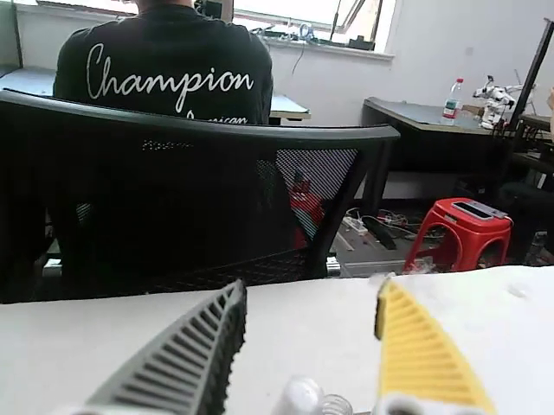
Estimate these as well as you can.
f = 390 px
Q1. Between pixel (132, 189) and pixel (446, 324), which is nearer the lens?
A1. Pixel (446, 324)

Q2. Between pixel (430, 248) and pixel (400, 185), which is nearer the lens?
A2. Pixel (430, 248)

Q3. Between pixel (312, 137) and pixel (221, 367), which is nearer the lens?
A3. Pixel (221, 367)

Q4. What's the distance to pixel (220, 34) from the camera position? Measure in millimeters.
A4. 738 mm

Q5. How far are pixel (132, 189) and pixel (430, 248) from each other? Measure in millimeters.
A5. 1650 mm

